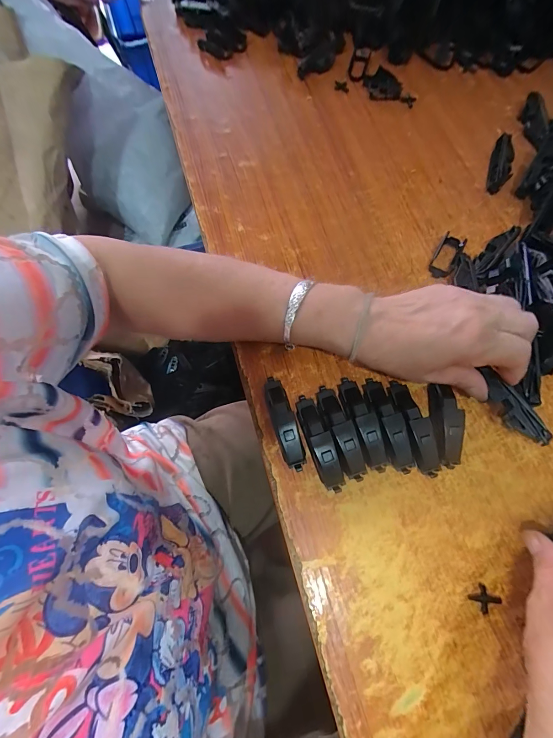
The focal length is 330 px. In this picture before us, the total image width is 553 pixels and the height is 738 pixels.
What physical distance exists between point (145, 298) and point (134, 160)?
772 mm

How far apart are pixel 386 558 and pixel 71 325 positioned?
29.4cm

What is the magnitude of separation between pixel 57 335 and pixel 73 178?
112.3cm

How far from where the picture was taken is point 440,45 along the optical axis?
17.42 inches

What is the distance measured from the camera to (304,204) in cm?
37.5

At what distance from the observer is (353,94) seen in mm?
429

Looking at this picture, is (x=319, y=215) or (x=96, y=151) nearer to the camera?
(x=319, y=215)

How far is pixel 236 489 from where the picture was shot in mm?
403

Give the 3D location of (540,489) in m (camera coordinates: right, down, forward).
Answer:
(0.218, 0.100, 0.275)

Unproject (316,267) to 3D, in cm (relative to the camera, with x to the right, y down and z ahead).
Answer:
(4.2, -10.7, 35.1)

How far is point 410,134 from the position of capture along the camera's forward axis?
40.6 cm

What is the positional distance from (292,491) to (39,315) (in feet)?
0.73

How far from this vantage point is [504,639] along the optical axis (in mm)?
242

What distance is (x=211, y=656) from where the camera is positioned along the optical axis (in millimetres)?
272

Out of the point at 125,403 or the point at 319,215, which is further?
the point at 125,403

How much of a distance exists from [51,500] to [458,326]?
28.8 centimetres

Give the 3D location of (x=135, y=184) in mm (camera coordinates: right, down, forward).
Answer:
(-368, -479, 864)

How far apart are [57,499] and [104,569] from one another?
5.3 centimetres

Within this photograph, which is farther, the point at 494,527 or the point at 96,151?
the point at 96,151

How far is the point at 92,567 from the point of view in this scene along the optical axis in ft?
0.66

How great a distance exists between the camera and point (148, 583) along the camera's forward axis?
22.6 centimetres

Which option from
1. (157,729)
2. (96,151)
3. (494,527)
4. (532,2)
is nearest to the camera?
(157,729)

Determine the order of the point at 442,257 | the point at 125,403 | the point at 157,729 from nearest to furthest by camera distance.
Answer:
the point at 157,729 < the point at 442,257 < the point at 125,403
